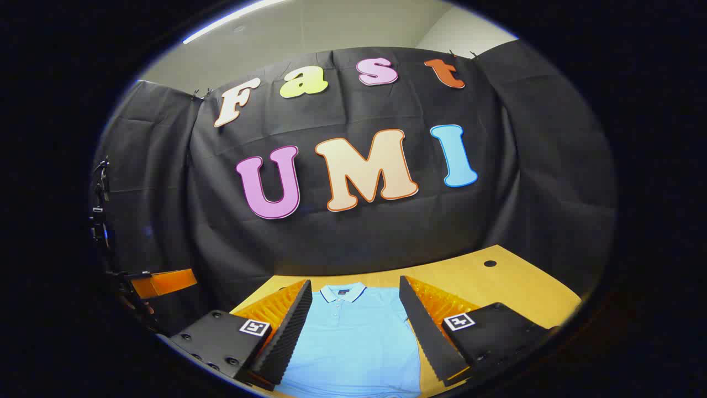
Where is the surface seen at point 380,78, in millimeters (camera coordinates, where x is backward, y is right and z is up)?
(-618, 121, 660)

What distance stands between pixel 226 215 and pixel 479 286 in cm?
103.0

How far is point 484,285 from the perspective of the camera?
1.285ft

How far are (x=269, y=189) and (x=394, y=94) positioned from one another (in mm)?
711

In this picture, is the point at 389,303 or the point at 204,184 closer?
the point at 389,303

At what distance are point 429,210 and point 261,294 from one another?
78.9 centimetres

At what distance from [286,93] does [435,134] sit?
2.307 ft

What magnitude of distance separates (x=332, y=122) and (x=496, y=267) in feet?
2.960

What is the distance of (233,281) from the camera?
653 mm

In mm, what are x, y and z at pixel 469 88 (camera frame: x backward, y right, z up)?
(-587, 613, 698)

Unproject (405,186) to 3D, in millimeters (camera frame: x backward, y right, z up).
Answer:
(-653, 195, 76)

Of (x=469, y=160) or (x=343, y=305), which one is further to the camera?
(x=469, y=160)

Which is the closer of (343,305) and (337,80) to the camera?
(343,305)

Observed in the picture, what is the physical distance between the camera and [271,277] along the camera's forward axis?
70.8 cm

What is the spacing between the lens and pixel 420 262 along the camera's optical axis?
0.679 meters

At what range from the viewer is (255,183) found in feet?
2.134

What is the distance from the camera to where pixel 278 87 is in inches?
24.42

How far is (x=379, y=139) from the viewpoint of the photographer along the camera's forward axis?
0.642 meters

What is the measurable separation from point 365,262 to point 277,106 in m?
0.869

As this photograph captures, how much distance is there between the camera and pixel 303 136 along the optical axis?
0.644m

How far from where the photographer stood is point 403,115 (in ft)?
2.069
